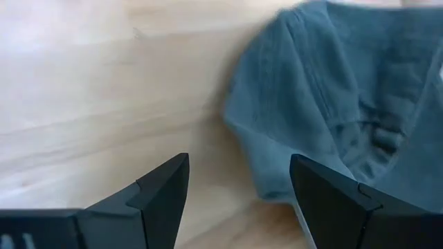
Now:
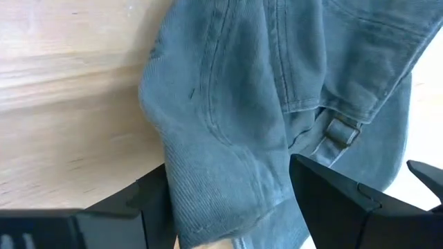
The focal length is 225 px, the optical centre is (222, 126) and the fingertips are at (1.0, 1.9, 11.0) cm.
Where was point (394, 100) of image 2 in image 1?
[434, 103]
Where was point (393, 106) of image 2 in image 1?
[434, 109]
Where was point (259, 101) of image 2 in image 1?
[305, 118]
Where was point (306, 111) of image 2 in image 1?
[349, 124]
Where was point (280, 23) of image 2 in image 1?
[311, 59]
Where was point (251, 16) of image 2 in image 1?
[290, 60]
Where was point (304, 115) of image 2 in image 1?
[349, 128]
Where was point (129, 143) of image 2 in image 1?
[216, 152]
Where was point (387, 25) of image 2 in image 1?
[404, 45]
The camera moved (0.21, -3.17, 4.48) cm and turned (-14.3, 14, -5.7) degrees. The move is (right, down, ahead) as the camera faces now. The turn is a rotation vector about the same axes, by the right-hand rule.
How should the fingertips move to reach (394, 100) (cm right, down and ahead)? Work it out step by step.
Match in image 1: (434, 103)
Lens distortion: small
Corrected for the turn = (434, 103) rotated by (14.3, -14, 5.7) degrees = (358, 69)
Shift in x = 358 - 394 = -36 px
Pixels from centre = 358 - 222 = 136 px
Depth = (focal length * move right - pixels from centre * move ahead) / shift = (225 * 0.21 - 136 * 4.48) / (-36) = (47.25 - 609.28) / (-36) = -562.03 / (-36) = 15.6 cm
Right of the camera ~ 12.1 cm
Down from the camera ~ -1.8 cm
From the fingertips = (right, down, depth) - fingertips = (12.1, -1.8, 15.6) - (1.0, 1.9, 11.0) = (11.1, -3.7, 4.6) cm
Would closing now pinch that exact spot? no
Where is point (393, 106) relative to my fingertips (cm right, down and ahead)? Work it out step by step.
Match in image 1: (434, 109)
Lens distortion: small
Corrected for the turn = (434, 109) rotated by (14.3, -14, 5.7) degrees = (356, 74)
Shift in x = 356 - 393 = -37 px
Pixels from centre = 356 - 222 = 134 px
Depth = (focal length * move right - pixels from centre * move ahead) / shift = (225 * 0.21 - 134 * 4.48) / (-37) = (47.25 - 600.32) / (-37) = -553.07 / (-37) = 14.9 cm
Right of the camera ~ 11.5 cm
Down from the camera ~ -1.4 cm
From the fingertips = (right, down, depth) - fingertips = (11.5, -1.4, 14.9) - (1.0, 1.9, 11.0) = (10.5, -3.3, 3.9) cm
Would closing now pinch that exact spot? no
